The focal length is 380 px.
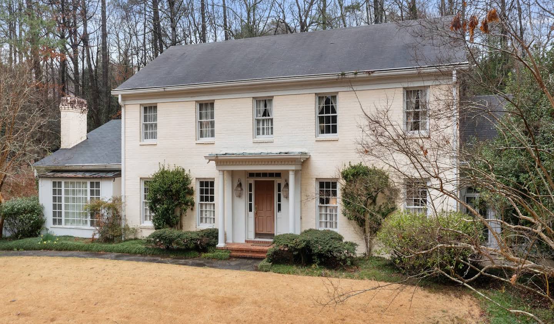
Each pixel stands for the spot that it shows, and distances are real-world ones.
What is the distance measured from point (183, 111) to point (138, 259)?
578cm

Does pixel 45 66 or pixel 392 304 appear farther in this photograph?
pixel 45 66

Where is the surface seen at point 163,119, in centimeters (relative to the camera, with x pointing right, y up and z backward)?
(-455, 169, -1520)

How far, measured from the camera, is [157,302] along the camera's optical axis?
8.51 metres

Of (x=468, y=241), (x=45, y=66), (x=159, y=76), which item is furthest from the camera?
(x=45, y=66)

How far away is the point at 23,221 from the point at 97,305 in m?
10.0

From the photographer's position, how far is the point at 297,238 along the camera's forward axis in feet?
37.4

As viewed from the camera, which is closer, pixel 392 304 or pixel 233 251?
pixel 392 304

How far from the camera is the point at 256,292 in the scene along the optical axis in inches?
360

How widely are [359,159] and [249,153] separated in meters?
3.76

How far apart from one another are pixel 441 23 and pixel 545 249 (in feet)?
23.1

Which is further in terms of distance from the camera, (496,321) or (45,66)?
(45,66)

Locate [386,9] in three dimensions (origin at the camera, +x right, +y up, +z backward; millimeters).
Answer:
(6205, 8637, -21531)

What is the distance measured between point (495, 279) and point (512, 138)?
174 inches

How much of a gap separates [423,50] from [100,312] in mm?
12180

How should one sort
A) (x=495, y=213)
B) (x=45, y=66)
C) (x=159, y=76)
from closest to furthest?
(x=495, y=213) → (x=159, y=76) → (x=45, y=66)

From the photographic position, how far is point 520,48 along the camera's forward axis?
10016mm

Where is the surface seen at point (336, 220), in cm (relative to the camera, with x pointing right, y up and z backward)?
(206, -203, -1324)

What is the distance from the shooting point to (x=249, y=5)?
95.6 feet

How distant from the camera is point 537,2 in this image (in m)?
5.45

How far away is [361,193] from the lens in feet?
38.1

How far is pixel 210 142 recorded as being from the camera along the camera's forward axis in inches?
576

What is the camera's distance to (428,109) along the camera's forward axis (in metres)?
7.71
